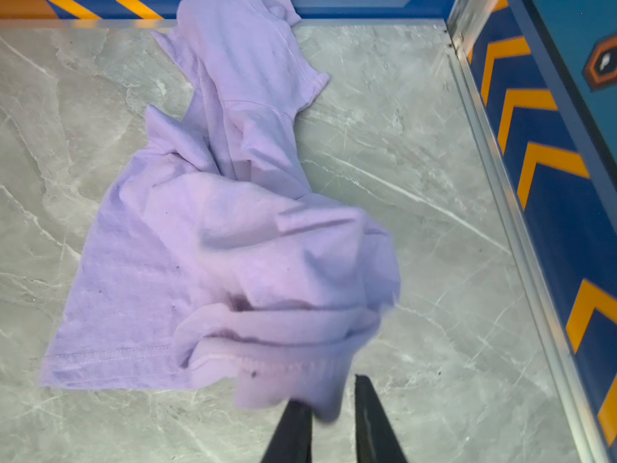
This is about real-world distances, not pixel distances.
The distance of the spot at 166,56 from the spot at 471,294 is about eighteen inches.
The Euclidean distance from the spot at 279,462 to the spot at 468,454 measures ten inches.
The camera sees the spot at 468,454 at a depth of nine inches.
Between the spot at 548,260 and the spot at 279,462, the nearer to the camera turns out to be the spot at 279,462.
Of the spot at 166,56 and the spot at 516,456, nearest the camera position is the spot at 516,456.
From where the picture was taken, the spot at 471,294 is about eleven inches away.
distance from the spot at 548,260 to the spot at 516,456 is roughly eight inches
